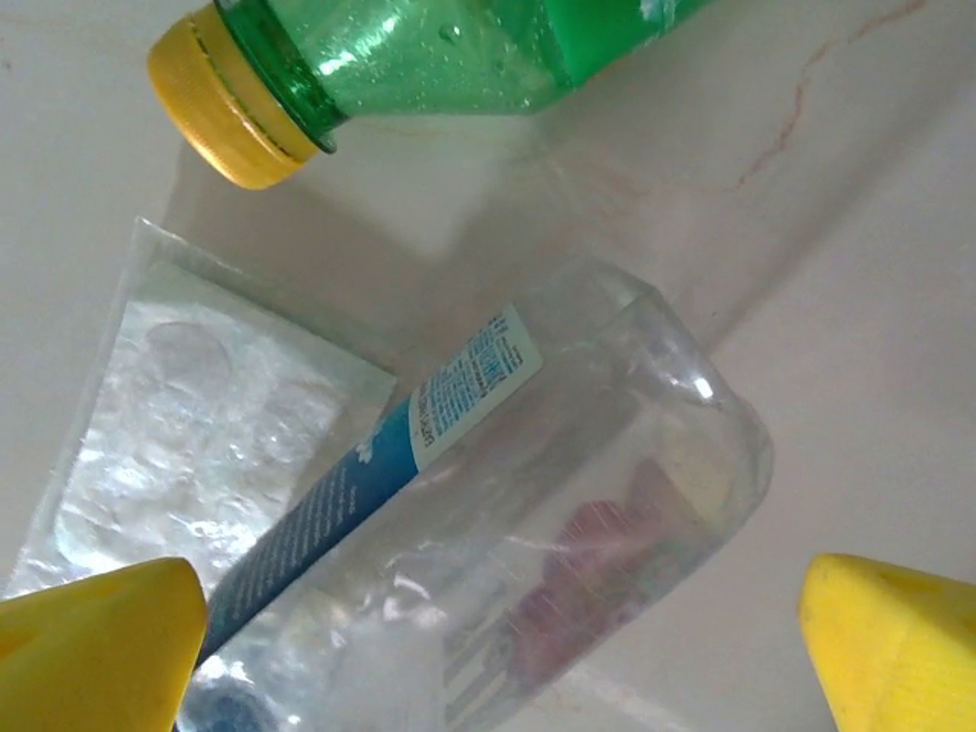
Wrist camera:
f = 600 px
Query: Pushing it toward the image centre, which direction does the yellow cap located at [211, 92] go: right or left?
Result: right
Query: If the gripper moved a little to the left in this view, would it get closer to the yellow cap located at [211, 92]?
Result: yes
Query: In the camera image, does the bottle located at [255, 77] fail to be on the gripper's left?
Result: no
Query: To grab the bottle located at [255, 77], should the gripper head right or left in the camera's view?
Result: left
